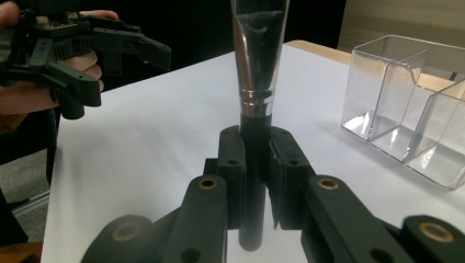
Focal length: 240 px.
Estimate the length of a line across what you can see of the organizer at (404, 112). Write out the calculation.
Real size ≈ 12.4 cm
Edges: (401, 161), (419, 40)
Size in pixels = √((419 − 401)² + (161 − 40)²) = 122 px
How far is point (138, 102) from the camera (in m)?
0.438
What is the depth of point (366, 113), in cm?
25.9
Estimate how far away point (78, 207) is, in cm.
25.5
